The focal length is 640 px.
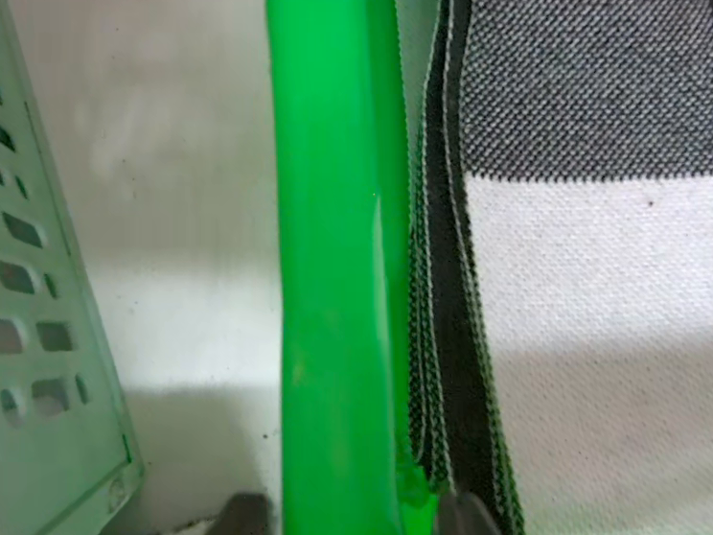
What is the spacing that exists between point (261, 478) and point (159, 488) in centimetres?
2.7

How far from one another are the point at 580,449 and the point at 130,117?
14.9 centimetres

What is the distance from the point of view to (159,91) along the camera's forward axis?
0.627 feet

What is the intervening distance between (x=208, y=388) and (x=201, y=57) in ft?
0.31

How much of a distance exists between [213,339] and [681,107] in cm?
14.4

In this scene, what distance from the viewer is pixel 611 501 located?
0.532 ft

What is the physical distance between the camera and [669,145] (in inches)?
6.81

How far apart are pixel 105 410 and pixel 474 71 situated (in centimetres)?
12.4

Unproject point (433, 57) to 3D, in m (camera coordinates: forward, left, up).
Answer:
(0.164, -0.020, 0.052)

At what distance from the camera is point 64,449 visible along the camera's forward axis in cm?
13.1

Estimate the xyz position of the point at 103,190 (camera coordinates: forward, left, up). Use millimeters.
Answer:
(186, 74, 22)

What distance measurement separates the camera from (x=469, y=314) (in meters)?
0.16

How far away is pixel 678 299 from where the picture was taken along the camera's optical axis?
17.1 centimetres

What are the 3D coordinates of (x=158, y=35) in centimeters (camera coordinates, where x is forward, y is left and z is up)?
(19.3, 6.2, 6.8)

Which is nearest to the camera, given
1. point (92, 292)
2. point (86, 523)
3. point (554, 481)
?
point (86, 523)

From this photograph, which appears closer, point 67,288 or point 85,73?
point 67,288

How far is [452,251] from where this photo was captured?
0.17 meters

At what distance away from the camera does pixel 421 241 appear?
167mm

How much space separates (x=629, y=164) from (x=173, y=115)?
131 millimetres

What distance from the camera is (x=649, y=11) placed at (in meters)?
0.17

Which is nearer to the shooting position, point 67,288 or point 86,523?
point 86,523

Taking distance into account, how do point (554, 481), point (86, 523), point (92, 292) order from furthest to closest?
point (92, 292) → point (554, 481) → point (86, 523)

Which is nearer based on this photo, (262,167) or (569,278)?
(569,278)
